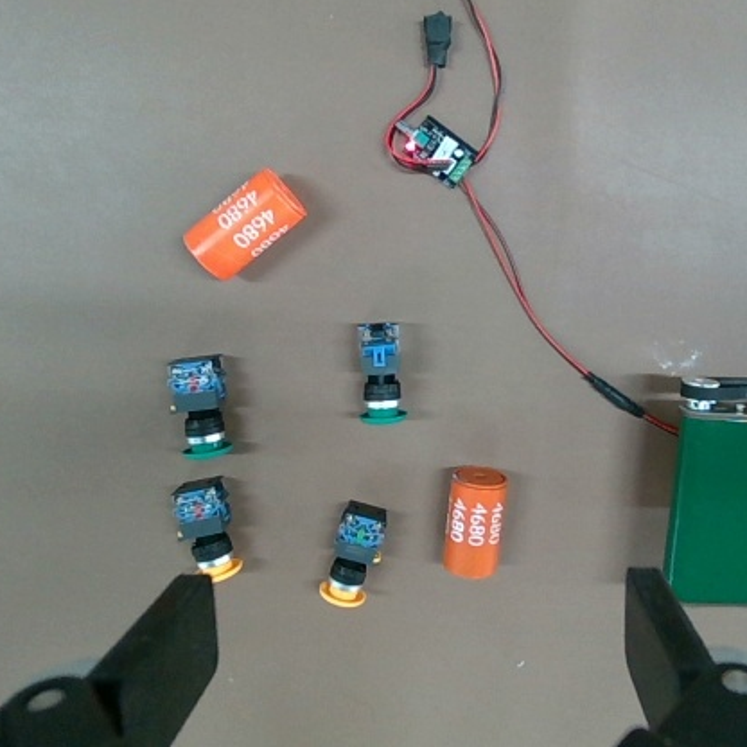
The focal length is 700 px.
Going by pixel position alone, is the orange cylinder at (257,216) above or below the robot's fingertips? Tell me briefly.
In the image, the orange cylinder at (257,216) is above the robot's fingertips.

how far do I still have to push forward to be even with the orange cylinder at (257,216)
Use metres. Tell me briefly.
The orange cylinder at (257,216): 0.349 metres.

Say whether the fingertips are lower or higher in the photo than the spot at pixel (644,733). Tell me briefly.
The fingertips are higher in the photo.

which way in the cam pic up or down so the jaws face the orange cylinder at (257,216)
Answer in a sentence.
Go up to aim at the orange cylinder at (257,216).

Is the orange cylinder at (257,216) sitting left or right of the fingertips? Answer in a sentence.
I'd say left.

